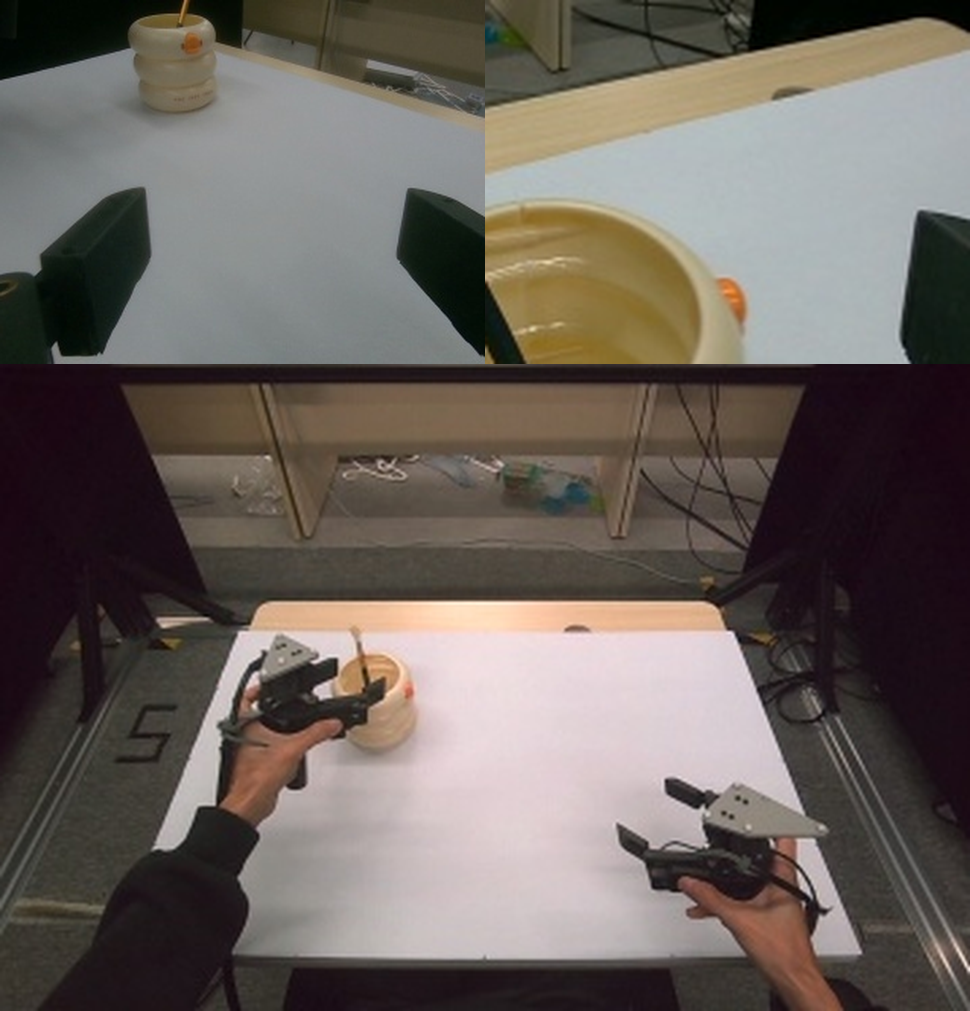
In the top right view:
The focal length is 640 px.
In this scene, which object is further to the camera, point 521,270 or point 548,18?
point 548,18

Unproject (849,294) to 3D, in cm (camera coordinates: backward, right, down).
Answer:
(-32.3, 5.9, 5.5)

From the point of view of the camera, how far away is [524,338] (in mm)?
213

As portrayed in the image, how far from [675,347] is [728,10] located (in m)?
1.80

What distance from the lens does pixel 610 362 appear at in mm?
219

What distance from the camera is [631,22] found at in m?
2.06

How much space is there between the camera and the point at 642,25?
2.06 meters

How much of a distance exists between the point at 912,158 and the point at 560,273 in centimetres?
28.9

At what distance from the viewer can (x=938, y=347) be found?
0.324ft

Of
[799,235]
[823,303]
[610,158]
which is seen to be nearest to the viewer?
[823,303]

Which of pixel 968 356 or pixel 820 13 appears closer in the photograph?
pixel 968 356

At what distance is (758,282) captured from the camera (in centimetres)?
31.8

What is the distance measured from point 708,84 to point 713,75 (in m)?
0.02

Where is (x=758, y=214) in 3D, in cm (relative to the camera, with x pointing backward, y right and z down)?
(-36.1, 1.6, 1.8)

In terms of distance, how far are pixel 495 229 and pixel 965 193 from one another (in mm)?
306

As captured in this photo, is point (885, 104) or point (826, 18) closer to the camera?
point (885, 104)

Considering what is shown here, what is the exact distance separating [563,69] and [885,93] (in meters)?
1.42

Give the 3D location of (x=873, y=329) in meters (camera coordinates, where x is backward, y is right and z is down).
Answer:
(-0.307, 0.067, 0.069)

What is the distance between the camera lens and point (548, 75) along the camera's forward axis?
1.77 metres

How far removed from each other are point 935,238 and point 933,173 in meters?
0.34

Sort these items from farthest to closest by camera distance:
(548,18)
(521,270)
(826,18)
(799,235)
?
(548,18)
(826,18)
(799,235)
(521,270)

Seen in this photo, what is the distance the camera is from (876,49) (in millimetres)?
601

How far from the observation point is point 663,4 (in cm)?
219.3
